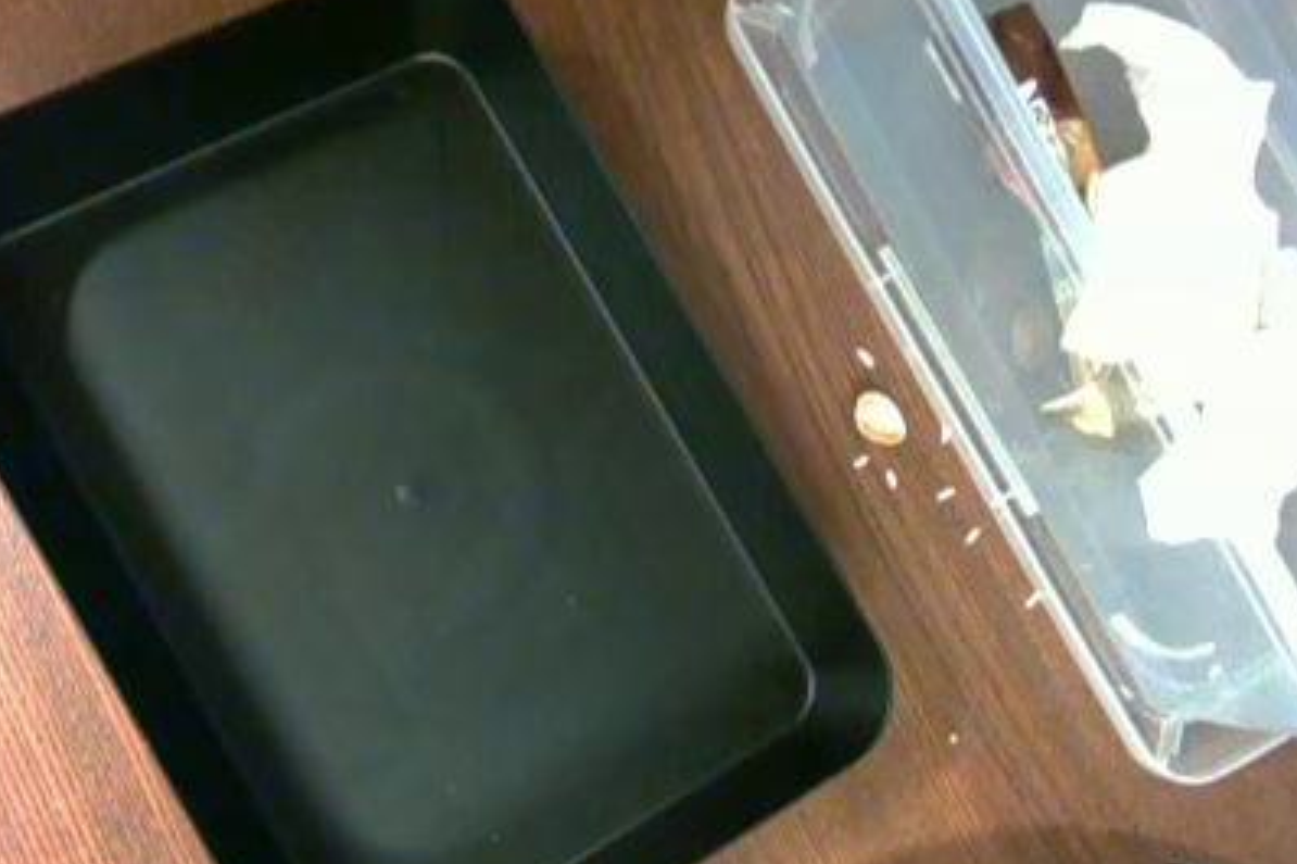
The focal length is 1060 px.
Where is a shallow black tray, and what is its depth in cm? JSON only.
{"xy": [477, 627], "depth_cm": 32.9}
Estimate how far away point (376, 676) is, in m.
0.322
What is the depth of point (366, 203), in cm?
33.8
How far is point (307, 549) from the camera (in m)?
0.322
